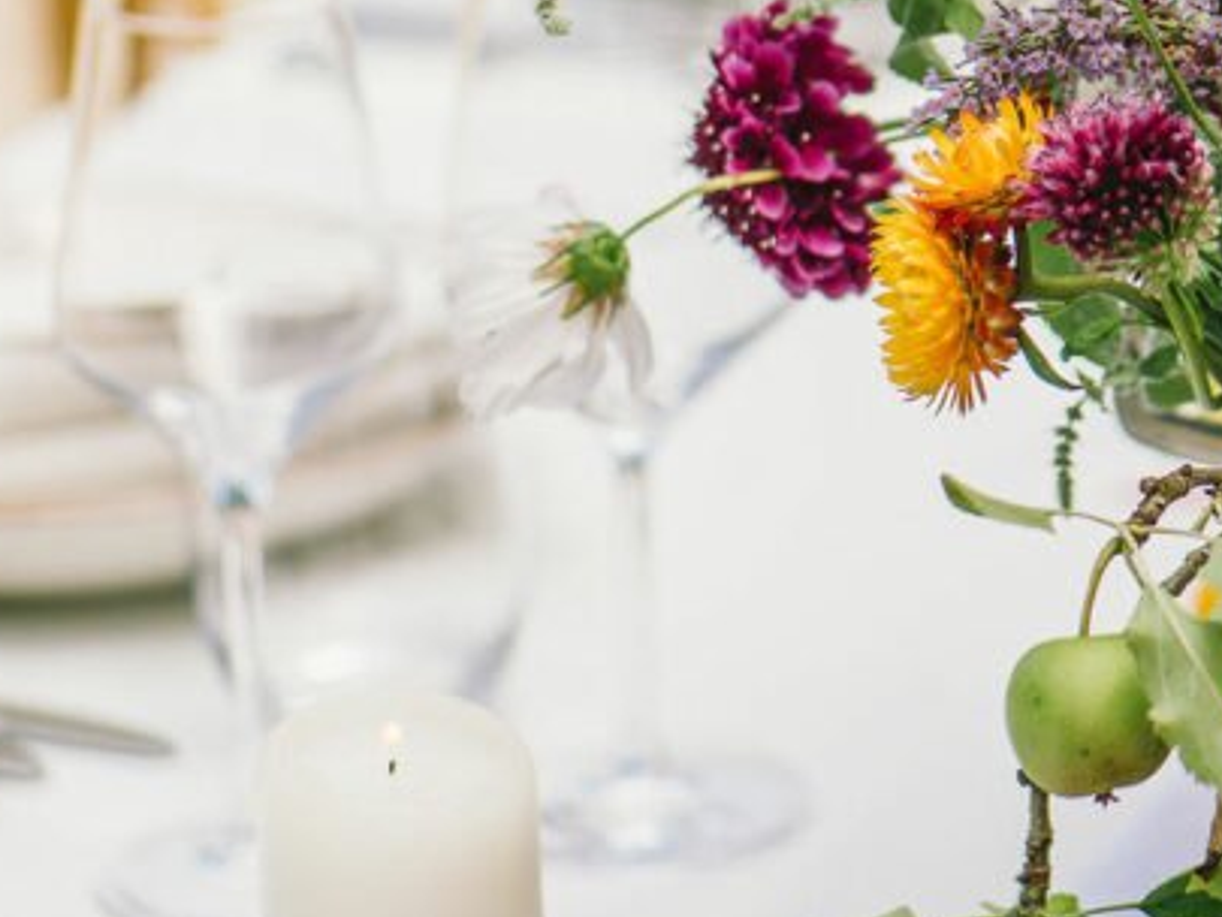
The estimated depth of the wine glass at pixel (224,300) from the camera is 5 feet.
